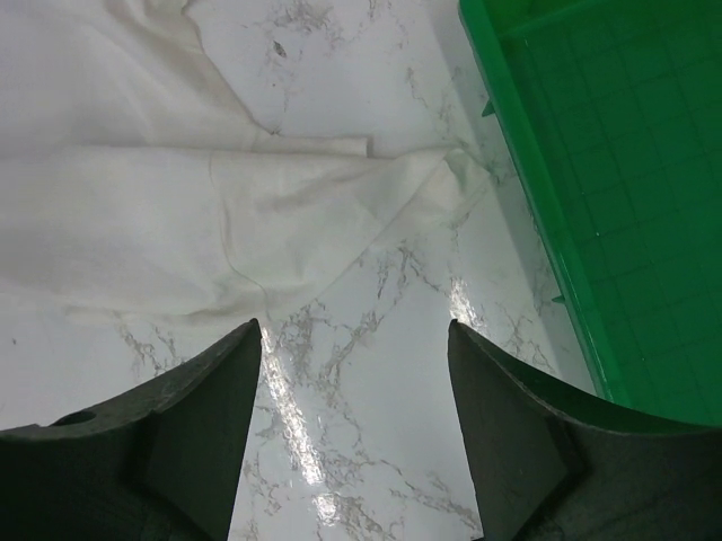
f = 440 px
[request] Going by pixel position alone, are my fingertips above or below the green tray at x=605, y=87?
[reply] Below.
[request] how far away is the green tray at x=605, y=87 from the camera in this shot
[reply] 10.9 inches.
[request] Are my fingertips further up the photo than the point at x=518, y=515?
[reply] Yes.
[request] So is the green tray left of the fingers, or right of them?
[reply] Right.
